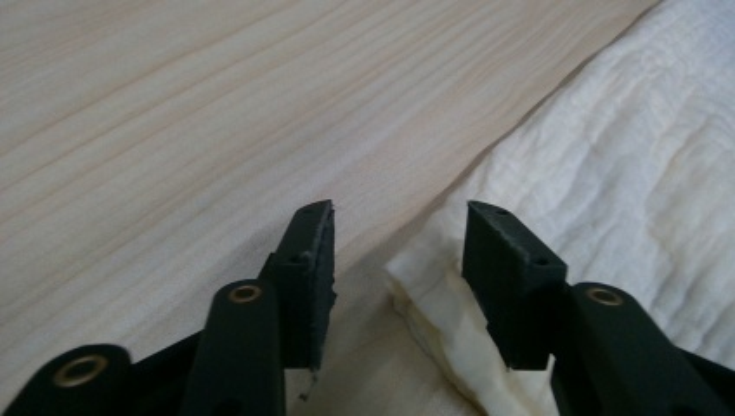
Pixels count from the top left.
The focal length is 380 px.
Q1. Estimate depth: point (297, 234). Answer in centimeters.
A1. ~8.2 cm

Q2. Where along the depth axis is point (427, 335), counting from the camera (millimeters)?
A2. ~117 mm

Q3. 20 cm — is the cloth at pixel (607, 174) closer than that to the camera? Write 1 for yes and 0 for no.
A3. 1

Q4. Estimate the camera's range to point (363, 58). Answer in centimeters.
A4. ~15.8 cm

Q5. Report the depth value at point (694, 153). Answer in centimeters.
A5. ~15.8 cm

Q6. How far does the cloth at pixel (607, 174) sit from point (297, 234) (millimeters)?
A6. ~131 mm

